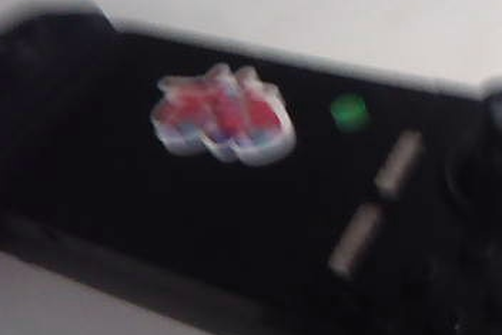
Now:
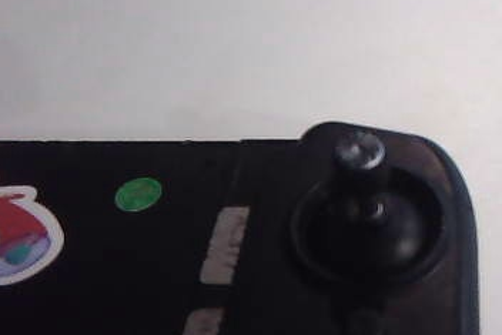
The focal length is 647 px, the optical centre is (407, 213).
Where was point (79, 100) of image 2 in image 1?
[375, 27]
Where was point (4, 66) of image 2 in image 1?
out of view
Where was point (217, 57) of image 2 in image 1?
[488, 3]
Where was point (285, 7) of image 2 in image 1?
out of view
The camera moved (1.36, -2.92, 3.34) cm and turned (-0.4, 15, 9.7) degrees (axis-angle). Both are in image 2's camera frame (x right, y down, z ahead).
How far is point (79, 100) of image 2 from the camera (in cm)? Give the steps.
Match in image 1: (375, 27)
Lens distortion: small
With the camera's turn undone = (375, 27) rotated by (0.4, -15, -9.7) degrees = (165, 35)
Disparity in x = 165 - 79 = 86 px
Pixels from centre = 165 - 407 = -242 px
Depth = (focal length · move right - pixels from centre · move ahead) / disparity = (647 · 1.36 - (-242) · 3.34) / 86 = (879.92 - (-808.28)) / 86 = 1688.2 / 86 = 19.6 cm
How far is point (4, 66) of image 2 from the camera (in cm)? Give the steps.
Match in image 1: out of view, so can't triangulate
Depth ≈ 21.0 cm
